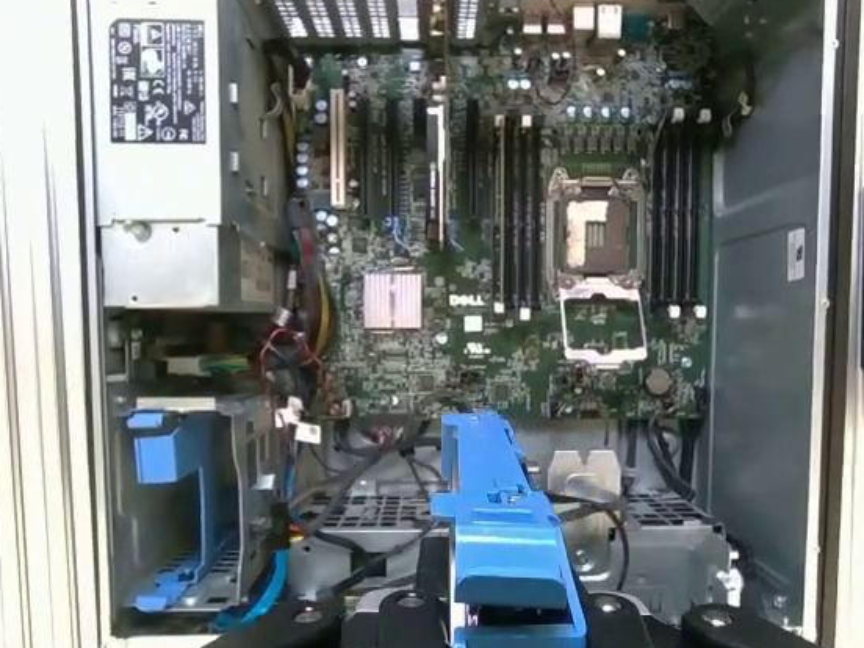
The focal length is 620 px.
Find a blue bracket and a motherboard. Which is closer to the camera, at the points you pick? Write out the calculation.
Blue bracket: pixel (512, 564), depth ≈ 10.9 cm
Motherboard: pixel (506, 196), depth ≈ 48.5 cm
Compare the depths: 10.9 < 48.5
Closer to the camera: blue bracket
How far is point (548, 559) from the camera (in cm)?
11.0
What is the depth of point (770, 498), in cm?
39.8
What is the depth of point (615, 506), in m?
0.413
